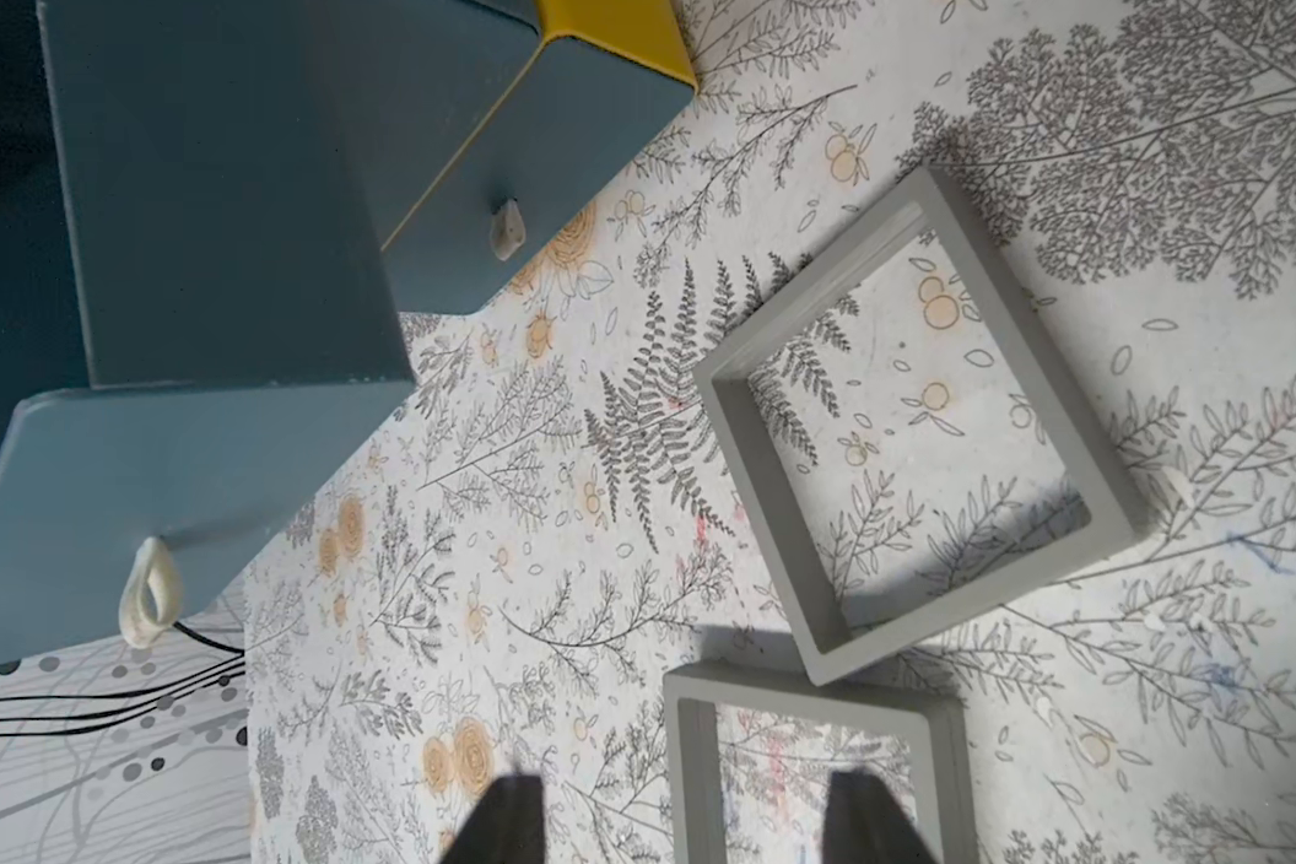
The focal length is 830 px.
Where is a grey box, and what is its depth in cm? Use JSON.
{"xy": [927, 203], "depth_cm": 23.7}
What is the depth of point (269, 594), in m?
0.641
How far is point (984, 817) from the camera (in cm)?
23.8
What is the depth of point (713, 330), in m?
0.320
